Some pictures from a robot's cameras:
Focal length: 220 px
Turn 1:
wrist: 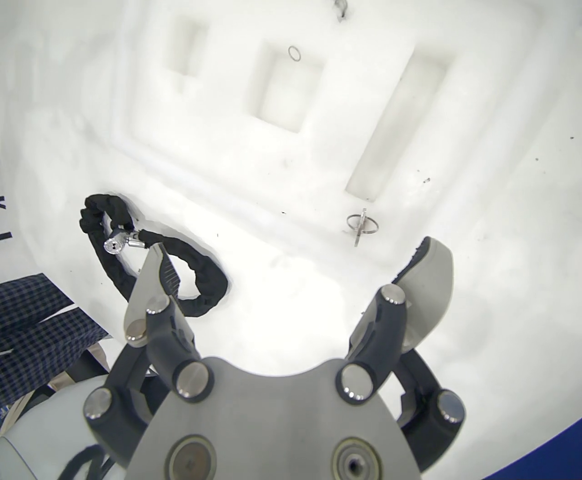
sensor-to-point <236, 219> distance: 23 centimetres
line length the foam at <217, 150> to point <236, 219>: 8 centimetres
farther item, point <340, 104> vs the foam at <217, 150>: the foam at <217, 150>
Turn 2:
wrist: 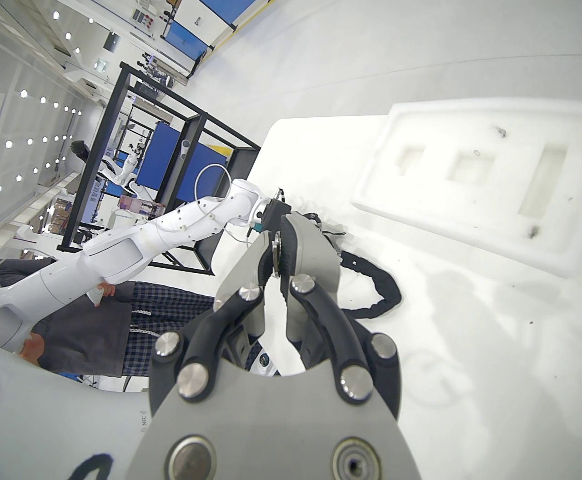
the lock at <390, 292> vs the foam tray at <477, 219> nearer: the foam tray
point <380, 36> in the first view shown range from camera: 12 centimetres
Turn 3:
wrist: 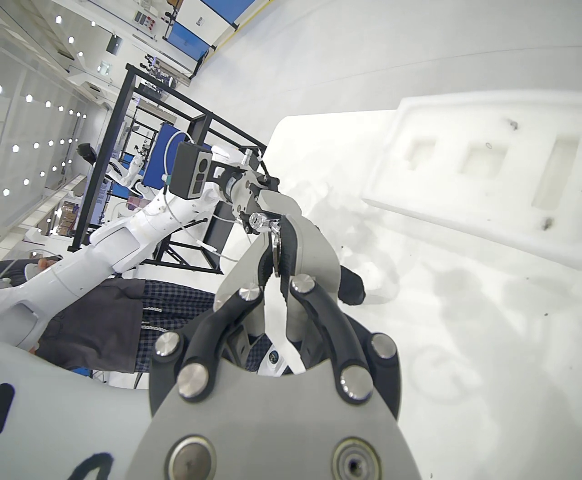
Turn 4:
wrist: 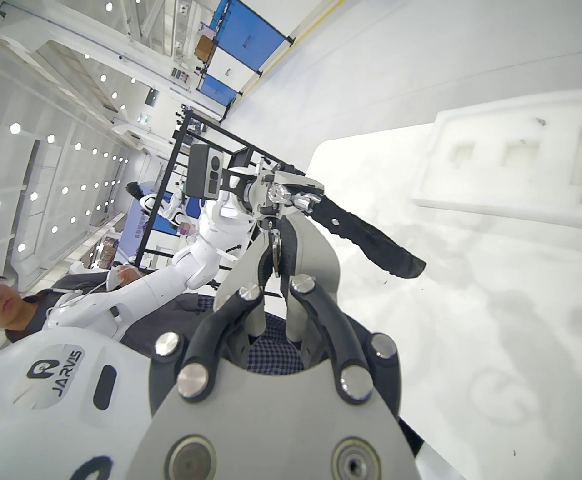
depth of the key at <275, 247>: 12 centimetres
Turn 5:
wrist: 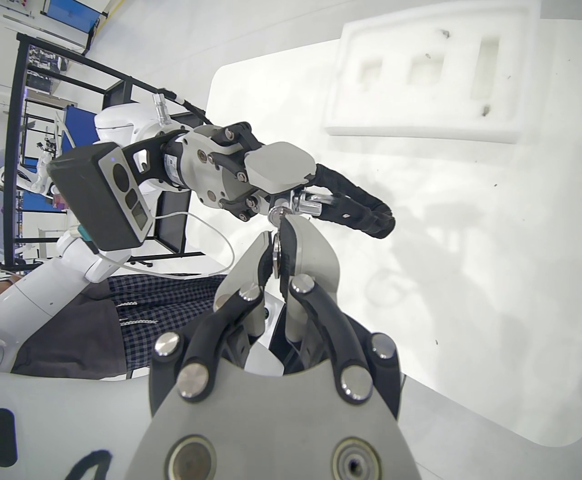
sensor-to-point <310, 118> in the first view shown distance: 15 centimetres
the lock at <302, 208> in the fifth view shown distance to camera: 16 centimetres
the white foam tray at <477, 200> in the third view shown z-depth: 28 centimetres
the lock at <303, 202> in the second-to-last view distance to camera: 23 centimetres
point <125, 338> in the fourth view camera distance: 66 centimetres
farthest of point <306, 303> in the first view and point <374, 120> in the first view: point <306, 303> in the first view
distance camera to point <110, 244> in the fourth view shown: 506 centimetres
